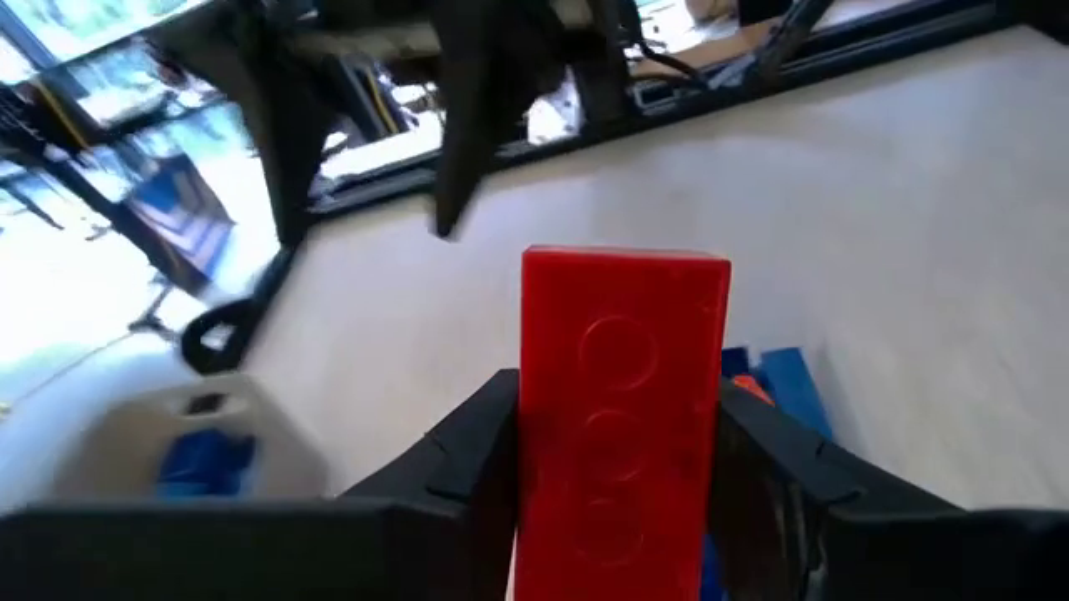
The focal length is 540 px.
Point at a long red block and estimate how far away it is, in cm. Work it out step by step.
Location: (625, 308)
Endpoints: (519, 423), (713, 429)
Span in pixels = √((713 − 519)² + (429 − 423)²) = 194 px
Physical span ≈ 3.0 cm
Distance from the camera = focal length × physical span ÷ span in pixels = 540 × 3.0 ÷ 194 = 8.4 cm
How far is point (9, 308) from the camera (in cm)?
303.9
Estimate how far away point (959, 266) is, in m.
0.32
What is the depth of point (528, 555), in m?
0.09
